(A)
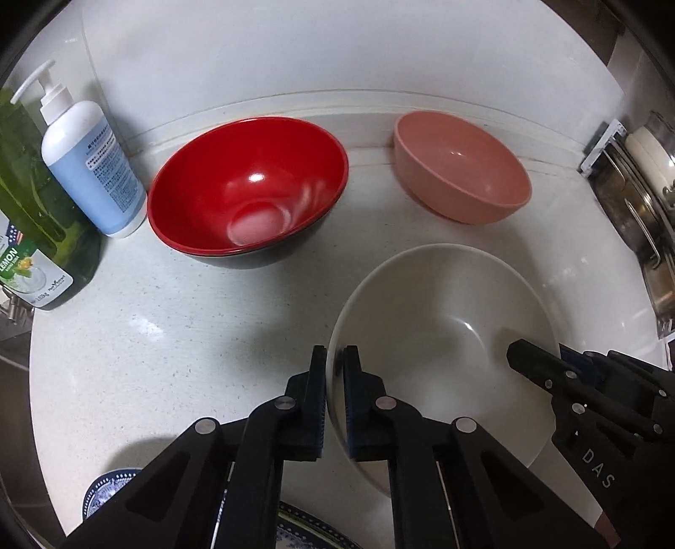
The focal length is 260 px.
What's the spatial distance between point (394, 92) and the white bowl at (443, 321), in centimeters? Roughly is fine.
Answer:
21
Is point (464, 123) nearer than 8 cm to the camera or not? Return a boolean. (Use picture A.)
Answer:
False
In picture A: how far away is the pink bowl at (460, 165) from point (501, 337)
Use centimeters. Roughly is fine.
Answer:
16
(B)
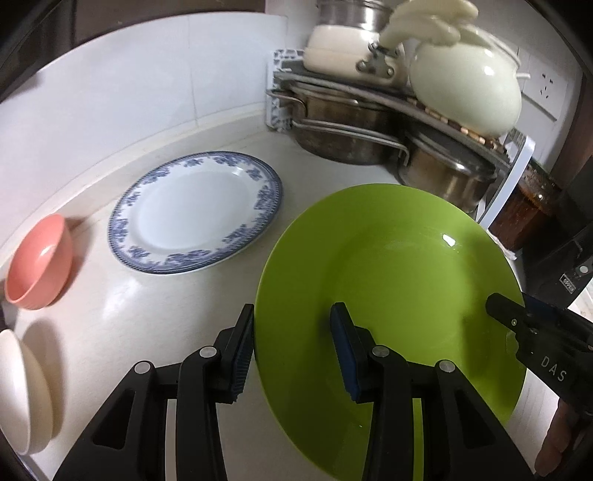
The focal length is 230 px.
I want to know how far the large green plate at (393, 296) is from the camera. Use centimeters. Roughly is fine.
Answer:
13
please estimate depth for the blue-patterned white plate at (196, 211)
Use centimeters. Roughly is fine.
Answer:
23
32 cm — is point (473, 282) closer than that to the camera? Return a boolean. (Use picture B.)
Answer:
True
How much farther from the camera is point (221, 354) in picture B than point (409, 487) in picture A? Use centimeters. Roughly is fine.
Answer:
3
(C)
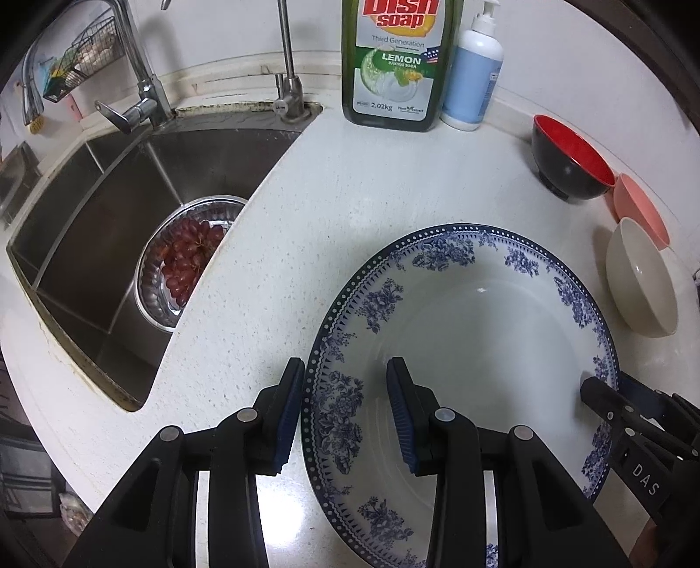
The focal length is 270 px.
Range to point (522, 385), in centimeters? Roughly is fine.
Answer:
12
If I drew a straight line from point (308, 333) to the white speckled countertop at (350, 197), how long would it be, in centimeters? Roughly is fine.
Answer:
11
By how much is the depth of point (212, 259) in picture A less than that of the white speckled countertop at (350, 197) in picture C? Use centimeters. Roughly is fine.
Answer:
9
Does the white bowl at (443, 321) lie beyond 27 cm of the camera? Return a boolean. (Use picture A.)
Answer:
False
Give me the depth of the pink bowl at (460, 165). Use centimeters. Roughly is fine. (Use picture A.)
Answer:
20
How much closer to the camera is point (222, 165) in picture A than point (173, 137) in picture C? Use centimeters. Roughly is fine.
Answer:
14
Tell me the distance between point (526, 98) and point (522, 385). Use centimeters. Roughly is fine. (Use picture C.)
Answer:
35
